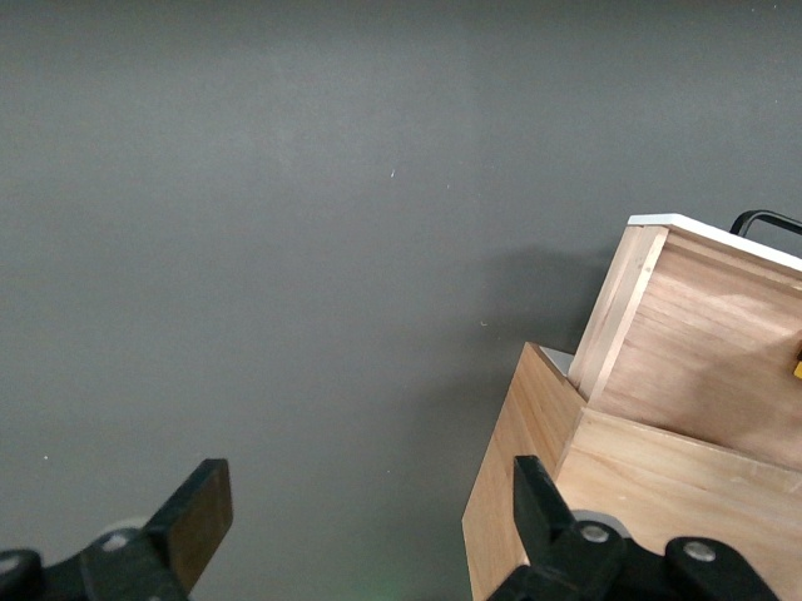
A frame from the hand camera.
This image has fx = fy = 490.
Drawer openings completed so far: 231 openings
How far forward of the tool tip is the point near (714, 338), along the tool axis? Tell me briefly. The point near (714, 338) is 296 mm ahead.
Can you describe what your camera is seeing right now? A wooden drawer-like unit with a white panel and a black handle sits at the right on a plain grey surface, with two black gripper fingers at the bottom of the view.
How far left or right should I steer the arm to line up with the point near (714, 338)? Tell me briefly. About 305 mm to the right.
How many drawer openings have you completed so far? I have completed 231 openings so far.
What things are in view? Wooden drawer unit, black handle, gripper fingers, grey surface
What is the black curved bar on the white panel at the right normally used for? Pulling something open
